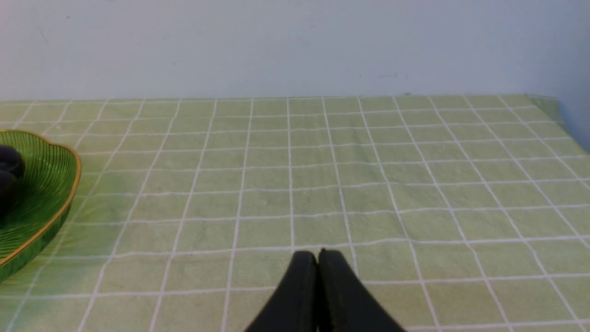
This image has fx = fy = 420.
Q1. What distance separates the plate at pixel (42, 193) from pixel (210, 206)? (Unit: cm)
If it isn't there, say "skip".
A1. About 15.9cm

Q2. Range to pixel (42, 40)? (Unit: cm)
A2. About 55.8cm

Q3. In terms of distance to the camera, which is greater: pixel (290, 26) or pixel (422, 267)?
A3. Pixel (290, 26)

